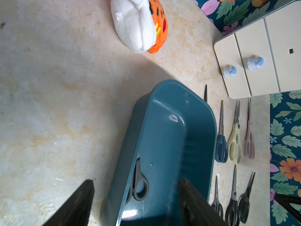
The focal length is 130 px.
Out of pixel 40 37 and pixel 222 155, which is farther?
pixel 222 155

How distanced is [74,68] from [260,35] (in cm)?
40.5

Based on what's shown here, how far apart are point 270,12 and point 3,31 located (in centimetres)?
46.2

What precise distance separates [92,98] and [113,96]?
1.29 inches

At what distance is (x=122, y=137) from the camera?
0.202 metres

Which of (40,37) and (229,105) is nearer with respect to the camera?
(40,37)

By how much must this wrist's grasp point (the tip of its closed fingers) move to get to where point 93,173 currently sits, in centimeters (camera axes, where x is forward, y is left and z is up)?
(7.7, 7.3, -3.0)

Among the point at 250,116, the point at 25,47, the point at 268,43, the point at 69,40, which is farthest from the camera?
the point at 250,116

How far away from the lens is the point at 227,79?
0.403 metres

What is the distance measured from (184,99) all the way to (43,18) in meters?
0.233

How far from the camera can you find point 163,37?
205 mm

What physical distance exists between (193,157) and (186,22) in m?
0.299

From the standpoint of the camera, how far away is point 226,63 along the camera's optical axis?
38.6 centimetres

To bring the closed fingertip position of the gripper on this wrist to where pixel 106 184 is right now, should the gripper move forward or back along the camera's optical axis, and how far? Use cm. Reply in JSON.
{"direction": "forward", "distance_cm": 8.8}

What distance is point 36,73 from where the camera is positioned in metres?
0.139

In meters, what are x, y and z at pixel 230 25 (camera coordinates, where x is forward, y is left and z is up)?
(0.443, -0.259, 0.269)

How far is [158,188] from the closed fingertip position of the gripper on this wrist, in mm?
165

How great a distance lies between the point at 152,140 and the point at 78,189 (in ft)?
0.544

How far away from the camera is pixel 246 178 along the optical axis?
0.482m

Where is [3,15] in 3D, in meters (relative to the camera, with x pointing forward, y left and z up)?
(0.124, 0.162, 0.102)

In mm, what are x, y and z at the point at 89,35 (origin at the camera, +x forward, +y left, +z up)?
(178, 90, 107)

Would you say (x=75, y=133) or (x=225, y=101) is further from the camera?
(x=225, y=101)

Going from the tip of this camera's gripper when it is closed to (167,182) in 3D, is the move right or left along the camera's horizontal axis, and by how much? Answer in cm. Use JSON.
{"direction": "right", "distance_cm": 4.1}

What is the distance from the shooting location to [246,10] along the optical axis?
0.396 m

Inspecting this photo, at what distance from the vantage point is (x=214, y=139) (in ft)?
0.786

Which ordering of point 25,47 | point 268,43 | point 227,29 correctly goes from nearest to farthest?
1. point 25,47
2. point 268,43
3. point 227,29

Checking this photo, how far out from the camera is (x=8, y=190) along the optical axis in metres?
0.119
